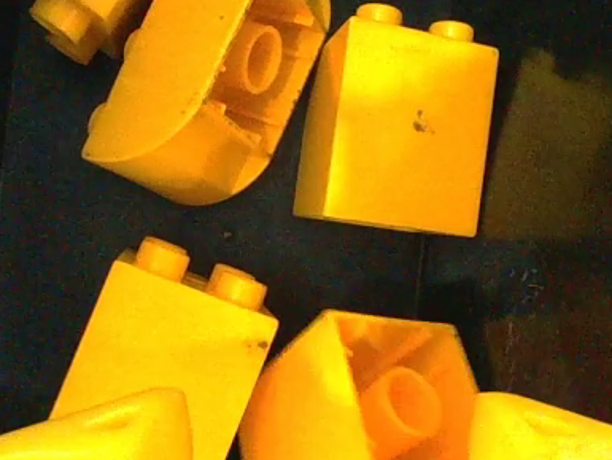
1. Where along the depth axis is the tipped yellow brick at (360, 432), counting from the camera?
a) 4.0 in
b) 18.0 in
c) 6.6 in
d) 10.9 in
a) 4.0 in
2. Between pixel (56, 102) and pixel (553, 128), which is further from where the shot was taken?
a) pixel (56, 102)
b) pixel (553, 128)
a) pixel (56, 102)
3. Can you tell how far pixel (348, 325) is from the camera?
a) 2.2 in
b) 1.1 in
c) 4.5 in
c) 4.5 in
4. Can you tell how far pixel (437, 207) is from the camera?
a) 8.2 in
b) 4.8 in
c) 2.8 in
b) 4.8 in
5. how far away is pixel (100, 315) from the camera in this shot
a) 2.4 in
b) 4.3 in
b) 4.3 in
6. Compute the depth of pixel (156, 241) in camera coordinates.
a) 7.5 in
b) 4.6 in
b) 4.6 in
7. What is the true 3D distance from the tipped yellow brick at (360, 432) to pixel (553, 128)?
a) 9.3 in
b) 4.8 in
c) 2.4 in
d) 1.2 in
c) 2.4 in
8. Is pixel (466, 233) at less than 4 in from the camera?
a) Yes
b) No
b) No
